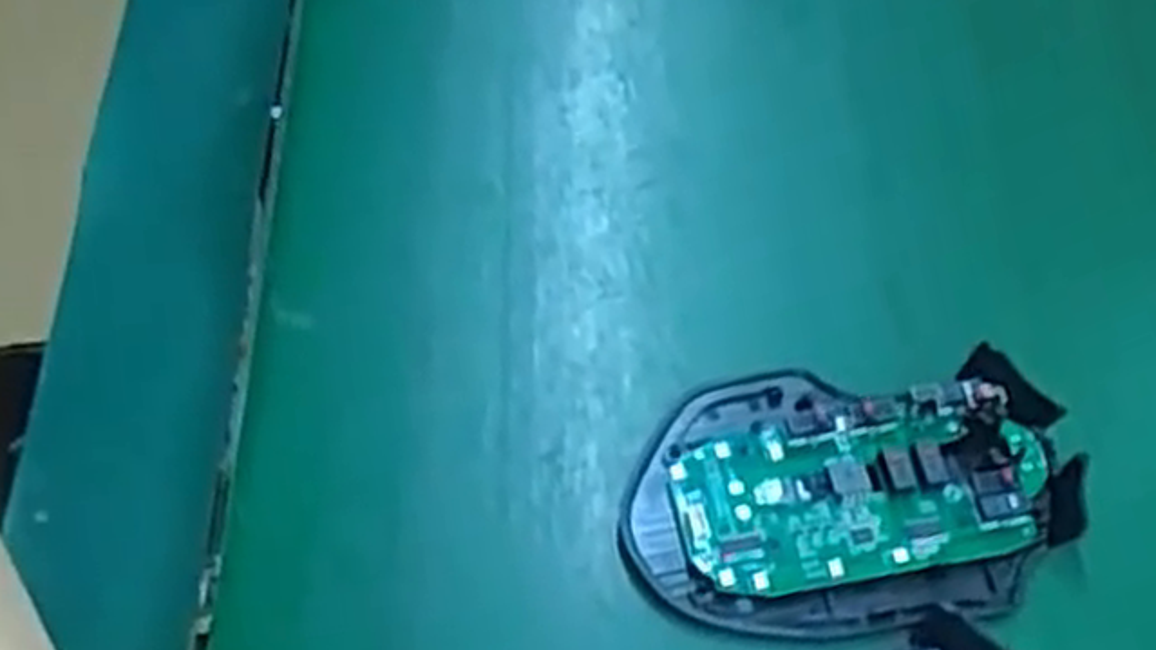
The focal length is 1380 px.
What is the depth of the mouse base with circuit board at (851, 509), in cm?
35.2
